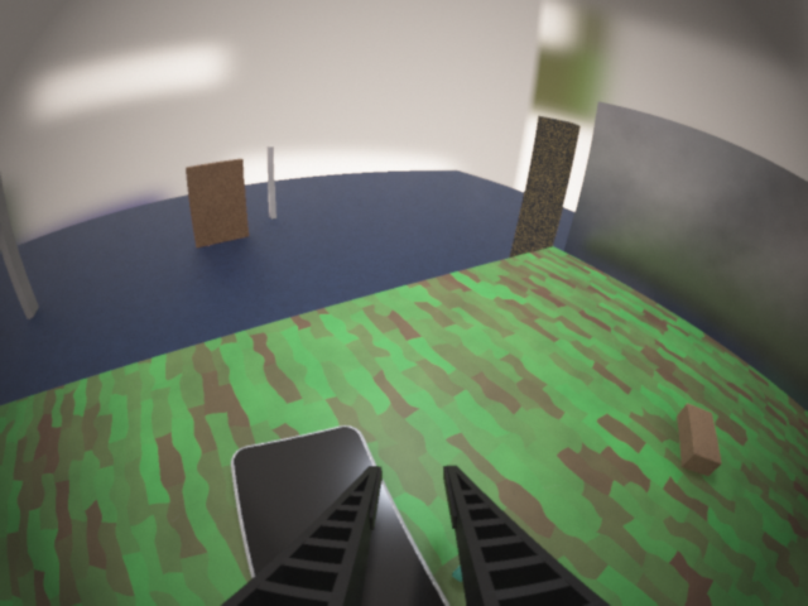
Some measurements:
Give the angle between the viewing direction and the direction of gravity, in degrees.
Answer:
roughly 58 deg
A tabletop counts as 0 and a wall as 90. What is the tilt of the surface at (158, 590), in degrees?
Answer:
roughly 0 deg
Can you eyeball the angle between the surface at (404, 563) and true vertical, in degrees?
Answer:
roughly 90 deg
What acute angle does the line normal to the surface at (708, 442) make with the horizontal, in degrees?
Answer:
roughly 90 deg
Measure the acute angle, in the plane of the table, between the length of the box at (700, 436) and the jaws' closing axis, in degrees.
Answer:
roughly 59 deg
